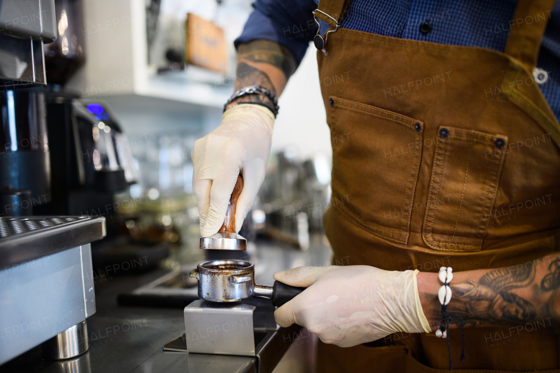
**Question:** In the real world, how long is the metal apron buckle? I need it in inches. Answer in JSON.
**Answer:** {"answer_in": 2.3}

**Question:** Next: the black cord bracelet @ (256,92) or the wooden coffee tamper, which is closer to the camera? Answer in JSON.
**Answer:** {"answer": "wooden coffee tamper"}

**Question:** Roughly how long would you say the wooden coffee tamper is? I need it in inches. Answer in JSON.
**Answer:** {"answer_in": 3.6}

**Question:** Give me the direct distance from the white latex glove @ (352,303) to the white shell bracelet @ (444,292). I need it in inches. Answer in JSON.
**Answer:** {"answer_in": 4.3}

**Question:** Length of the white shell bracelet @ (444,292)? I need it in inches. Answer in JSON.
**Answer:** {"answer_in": 3.3}

